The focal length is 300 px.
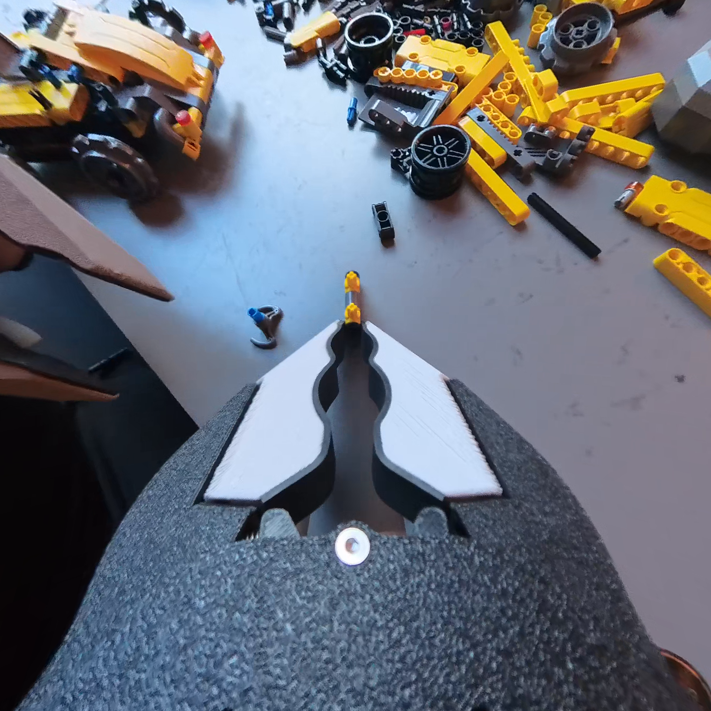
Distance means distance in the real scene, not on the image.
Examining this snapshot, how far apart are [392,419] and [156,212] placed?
0.677 ft

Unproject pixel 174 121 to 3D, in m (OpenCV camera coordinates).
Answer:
(-0.105, -0.136, 0.173)

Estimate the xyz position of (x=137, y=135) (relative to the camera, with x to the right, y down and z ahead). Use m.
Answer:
(-0.129, -0.130, 0.176)

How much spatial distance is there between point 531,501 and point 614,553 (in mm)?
99

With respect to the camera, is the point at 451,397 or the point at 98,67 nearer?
the point at 451,397

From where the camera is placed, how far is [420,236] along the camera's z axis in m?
0.166

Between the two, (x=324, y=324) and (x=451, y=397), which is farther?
(x=324, y=324)

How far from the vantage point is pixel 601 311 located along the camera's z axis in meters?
0.144

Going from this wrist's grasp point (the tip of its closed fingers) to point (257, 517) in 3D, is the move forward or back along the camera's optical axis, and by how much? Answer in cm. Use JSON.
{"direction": "back", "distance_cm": 9.2}

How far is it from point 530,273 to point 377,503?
13.6 centimetres

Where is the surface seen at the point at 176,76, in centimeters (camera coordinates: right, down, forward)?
(-10.1, -15.6, 16.7)

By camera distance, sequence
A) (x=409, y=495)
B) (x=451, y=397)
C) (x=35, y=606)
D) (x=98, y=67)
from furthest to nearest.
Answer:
(x=35, y=606) → (x=98, y=67) → (x=451, y=397) → (x=409, y=495)

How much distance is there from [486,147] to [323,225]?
0.101 m

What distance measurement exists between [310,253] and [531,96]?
0.155m

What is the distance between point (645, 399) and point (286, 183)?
0.220m

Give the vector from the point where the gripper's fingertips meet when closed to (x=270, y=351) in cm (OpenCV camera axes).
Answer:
(-4.5, 1.2, 0.5)

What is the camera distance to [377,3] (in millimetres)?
215

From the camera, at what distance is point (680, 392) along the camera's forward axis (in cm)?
13.1

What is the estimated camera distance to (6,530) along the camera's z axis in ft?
0.596

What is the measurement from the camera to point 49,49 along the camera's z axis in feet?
0.498

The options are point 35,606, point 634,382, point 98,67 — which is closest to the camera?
point 634,382

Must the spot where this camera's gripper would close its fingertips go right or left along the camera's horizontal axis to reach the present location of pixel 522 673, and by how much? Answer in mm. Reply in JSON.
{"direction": "right", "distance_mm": 22}

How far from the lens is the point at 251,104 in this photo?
0.681ft

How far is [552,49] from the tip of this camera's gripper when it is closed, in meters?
0.205

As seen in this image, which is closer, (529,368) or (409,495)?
(409,495)

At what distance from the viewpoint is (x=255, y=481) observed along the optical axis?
0.217ft

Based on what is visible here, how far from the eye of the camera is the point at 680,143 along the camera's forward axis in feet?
0.505
